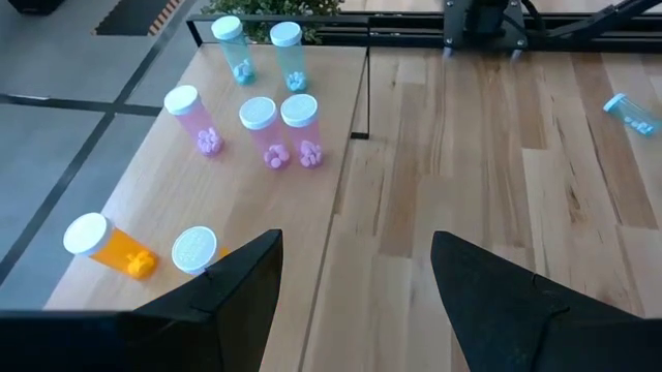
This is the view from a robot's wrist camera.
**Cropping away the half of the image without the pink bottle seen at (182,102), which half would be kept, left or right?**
left

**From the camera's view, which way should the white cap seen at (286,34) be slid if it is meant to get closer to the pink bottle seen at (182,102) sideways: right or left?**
left

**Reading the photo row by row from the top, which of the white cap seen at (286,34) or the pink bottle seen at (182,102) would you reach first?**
the white cap

